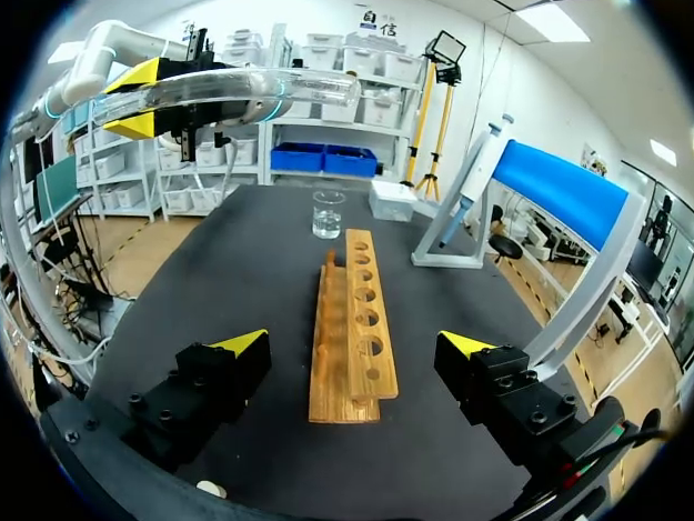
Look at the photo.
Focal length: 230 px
Question: Compared with point [349, 212], is the rack at [352, 327] closer to the camera? Write 1 for yes and 0 for no.
Answer: 1

Question: If I'm looking through this camera, how far away is point [354, 269]?
Answer: Roughly 261 millimeters

Question: point [193, 120] vs point [479, 97], which is further away
Answer: Point [479, 97]

Question: Find the depth of point [462, 77].
Answer: Roughly 1663 millimeters

Question: Camera-to-point [293, 136] range?
Answer: Roughly 2071 millimeters

Question: Point [211, 217] is how far from the camera?
Answer: Roughly 505 millimeters

Question: how far apart point [354, 269] and the rack at [352, 327]
Answer: Roughly 82 millimeters

